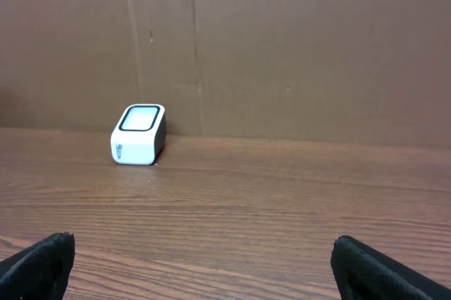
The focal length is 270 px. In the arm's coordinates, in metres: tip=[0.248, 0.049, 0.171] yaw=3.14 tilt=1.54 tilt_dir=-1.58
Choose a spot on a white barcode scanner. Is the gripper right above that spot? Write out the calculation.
White barcode scanner: at (138, 134)
Going straight down, the gripper lands: below the image
Offset right in the image ≈ -0.131 m
Offset up in the image ≈ 0.401 m
Image right, in the arm's axes = (cos(yaw), sin(yaw)) = (cos(3.14), sin(3.14)) = (-1.000, 0.002)
Image up, in the arm's axes = (-sin(yaw), cos(yaw)) = (-0.002, -1.000)
Move = offset right * image right + offset up * image up = -0.131 * (-1.000, 0.002) + 0.401 * (-0.002, -1.000) = (0.130, -0.401) m
Goal = tip + move = (0.248, 0.049) + (0.130, -0.401) = (0.378, -0.352) m
Length of the move = sqrt(0.130^2 + (-0.401)^2) = 0.422 m
Lined up (within 0.02 m)? 0.422 >= 0.02, so no
